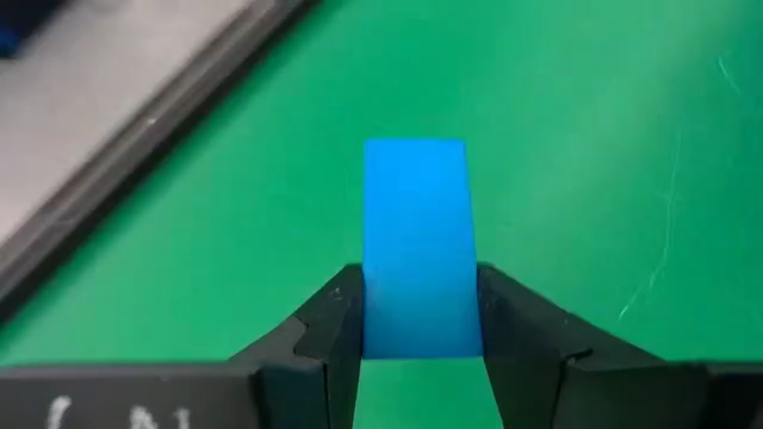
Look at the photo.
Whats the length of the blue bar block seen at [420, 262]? Roughly 64 millimetres
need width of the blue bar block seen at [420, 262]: Roughly 30 millimetres
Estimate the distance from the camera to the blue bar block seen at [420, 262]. Roughly 105 millimetres
